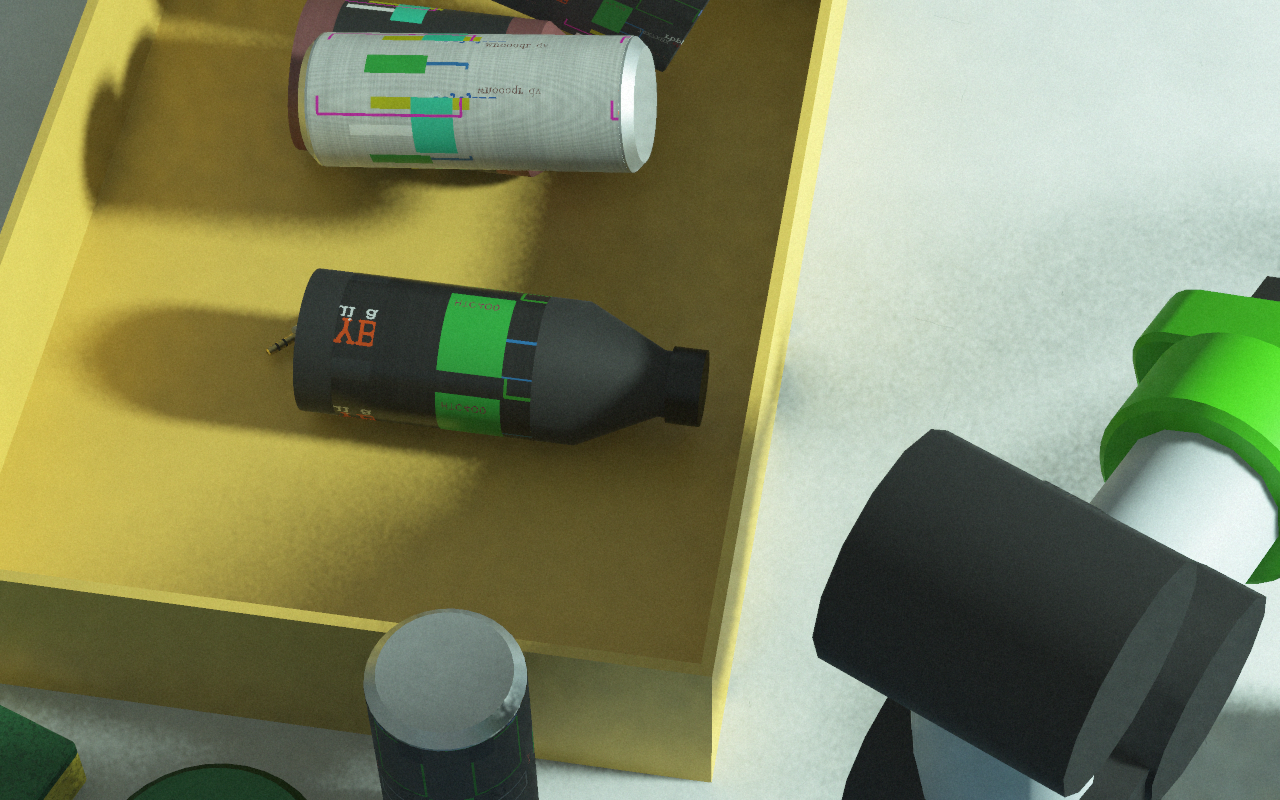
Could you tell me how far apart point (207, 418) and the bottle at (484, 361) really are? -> 12.5 centimeters
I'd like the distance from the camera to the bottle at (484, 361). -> 114.9 centimeters
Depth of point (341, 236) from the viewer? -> 125.2 centimeters
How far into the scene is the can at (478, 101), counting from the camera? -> 116.3 centimeters
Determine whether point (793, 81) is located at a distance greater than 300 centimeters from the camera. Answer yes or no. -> No
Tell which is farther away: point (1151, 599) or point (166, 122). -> Point (166, 122)
